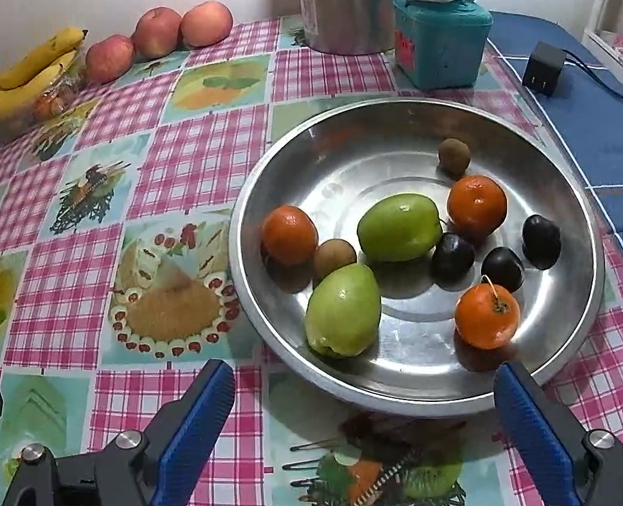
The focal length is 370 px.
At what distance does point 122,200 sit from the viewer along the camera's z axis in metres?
0.297

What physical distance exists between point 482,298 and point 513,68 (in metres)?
0.330

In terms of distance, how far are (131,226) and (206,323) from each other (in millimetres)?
117

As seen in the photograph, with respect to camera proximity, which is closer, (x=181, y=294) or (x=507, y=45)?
(x=181, y=294)

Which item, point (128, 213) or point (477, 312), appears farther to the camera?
point (128, 213)

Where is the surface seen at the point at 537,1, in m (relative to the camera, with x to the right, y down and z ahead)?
(0.355, -0.432, 0.419)

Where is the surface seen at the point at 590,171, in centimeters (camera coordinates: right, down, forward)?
(24.2, -7.5, 24.9)

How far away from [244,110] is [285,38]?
0.173 m

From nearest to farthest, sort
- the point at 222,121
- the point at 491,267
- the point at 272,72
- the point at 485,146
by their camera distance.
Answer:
the point at 491,267
the point at 485,146
the point at 222,121
the point at 272,72

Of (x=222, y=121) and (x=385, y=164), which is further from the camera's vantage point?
(x=222, y=121)

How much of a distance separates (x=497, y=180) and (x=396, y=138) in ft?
0.283

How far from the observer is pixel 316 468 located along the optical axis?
161mm

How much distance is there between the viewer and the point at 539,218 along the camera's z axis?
205mm

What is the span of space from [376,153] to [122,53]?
420mm

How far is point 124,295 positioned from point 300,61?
0.308 m

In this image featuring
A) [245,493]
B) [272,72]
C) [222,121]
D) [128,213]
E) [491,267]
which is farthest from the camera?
[272,72]

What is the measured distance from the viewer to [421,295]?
21.3 centimetres

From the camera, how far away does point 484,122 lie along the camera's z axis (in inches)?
9.81

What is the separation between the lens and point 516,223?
0.229m

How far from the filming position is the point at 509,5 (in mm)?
438

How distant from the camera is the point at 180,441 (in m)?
0.074

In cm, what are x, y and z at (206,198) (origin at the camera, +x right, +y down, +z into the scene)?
(-8.3, -4.3, 28.1)

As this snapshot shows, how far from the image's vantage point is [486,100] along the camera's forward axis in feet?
1.024
